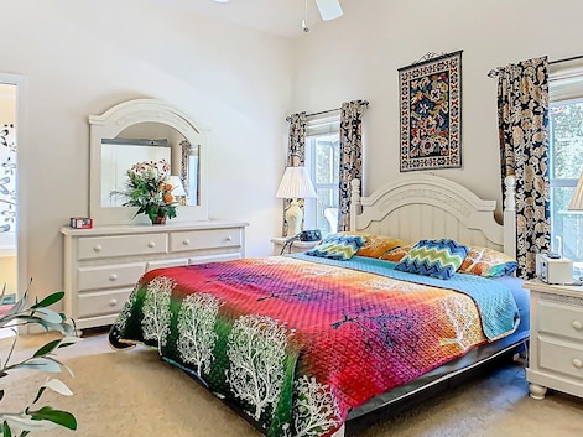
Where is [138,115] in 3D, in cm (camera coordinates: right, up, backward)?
(-151, 102, -441)

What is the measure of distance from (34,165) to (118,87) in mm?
1062

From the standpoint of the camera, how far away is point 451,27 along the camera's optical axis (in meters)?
3.78

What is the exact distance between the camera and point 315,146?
5.40 meters

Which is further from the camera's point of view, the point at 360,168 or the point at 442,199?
the point at 360,168

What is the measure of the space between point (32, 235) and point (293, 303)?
2.77 m

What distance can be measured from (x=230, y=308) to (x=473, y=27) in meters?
2.99

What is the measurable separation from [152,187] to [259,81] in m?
1.86

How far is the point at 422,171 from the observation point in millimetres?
4078

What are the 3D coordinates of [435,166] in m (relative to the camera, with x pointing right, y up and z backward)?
(1.27, 0.47, -3.97)

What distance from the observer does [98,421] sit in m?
2.50

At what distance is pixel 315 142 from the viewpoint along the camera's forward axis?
5397 mm

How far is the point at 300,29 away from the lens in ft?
17.2

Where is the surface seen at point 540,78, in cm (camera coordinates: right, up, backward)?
(176, 99, -312)

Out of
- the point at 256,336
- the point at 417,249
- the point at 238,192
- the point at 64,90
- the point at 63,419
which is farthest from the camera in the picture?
the point at 238,192

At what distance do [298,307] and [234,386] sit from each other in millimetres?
498

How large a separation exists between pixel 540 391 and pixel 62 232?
12.6 feet

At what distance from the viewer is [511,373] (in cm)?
312

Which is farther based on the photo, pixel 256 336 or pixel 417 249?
pixel 417 249

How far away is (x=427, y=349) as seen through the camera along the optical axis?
92.7 inches

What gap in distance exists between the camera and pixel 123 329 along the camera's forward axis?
3.33m

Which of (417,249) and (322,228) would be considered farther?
(322,228)

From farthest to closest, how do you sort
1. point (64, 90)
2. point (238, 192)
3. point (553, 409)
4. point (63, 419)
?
point (238, 192), point (64, 90), point (553, 409), point (63, 419)
